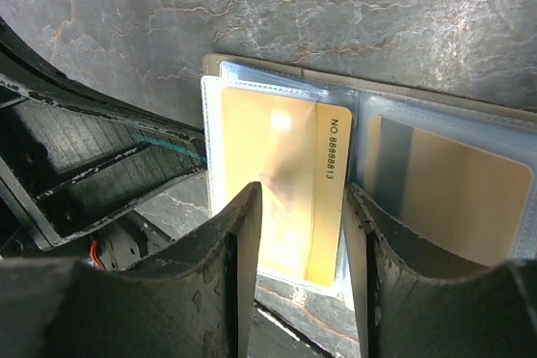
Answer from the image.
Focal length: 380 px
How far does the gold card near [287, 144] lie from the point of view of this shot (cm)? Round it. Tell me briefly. That's 15 centimetres.
